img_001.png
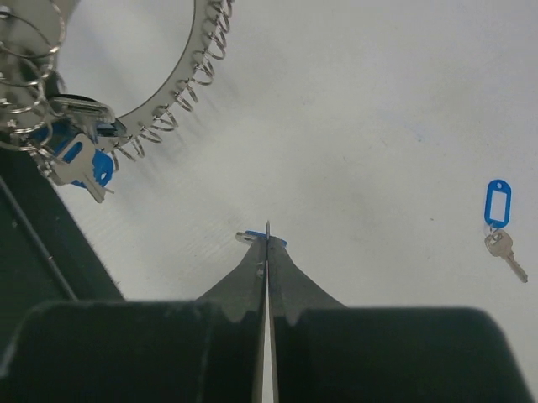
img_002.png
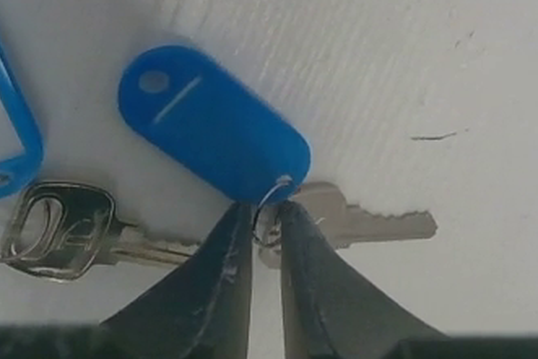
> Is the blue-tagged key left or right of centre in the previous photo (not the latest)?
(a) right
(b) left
a
